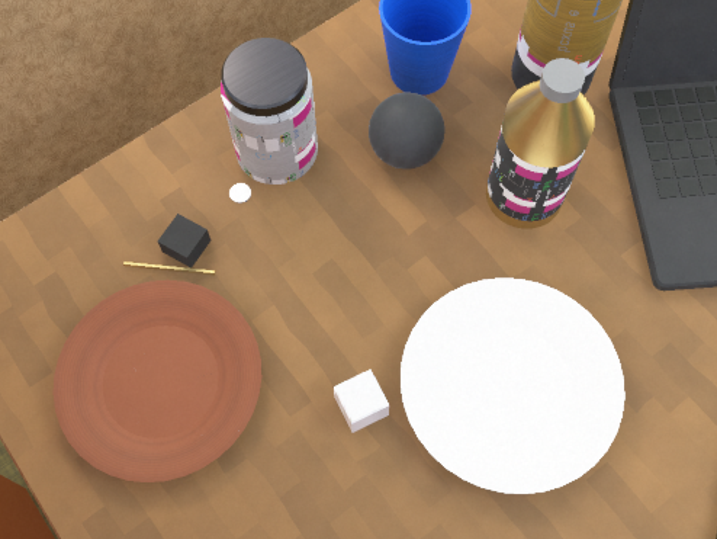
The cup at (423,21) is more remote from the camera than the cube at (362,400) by 13.9 cm.
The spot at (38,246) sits 80.3 cm from the camera.
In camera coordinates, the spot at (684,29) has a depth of 80.1 cm.
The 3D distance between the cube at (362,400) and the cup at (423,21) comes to 36.6 cm.
